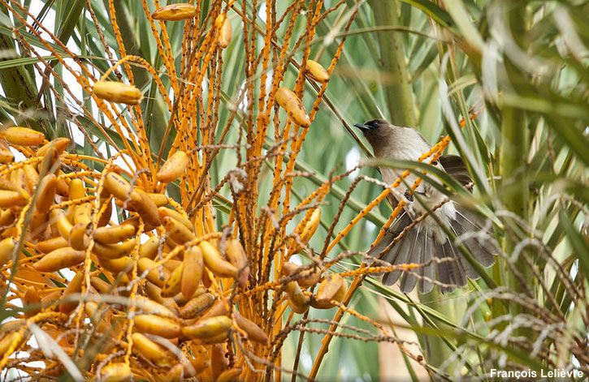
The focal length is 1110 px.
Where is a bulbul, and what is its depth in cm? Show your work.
Position in the image: (427, 228)
Edge pixels: (383, 119), (452, 289)
Size in the image = √((452 − 383)² + (289 − 119)²) = 183 px
Physical size ≈ 16.5 cm
Distance from the camera = focal length × physical size ÷ size in the image = 1110 × 16.5 ÷ 183 = 100.1 cm
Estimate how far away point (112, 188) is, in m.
0.622
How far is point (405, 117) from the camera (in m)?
0.856
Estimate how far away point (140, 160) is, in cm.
66.9
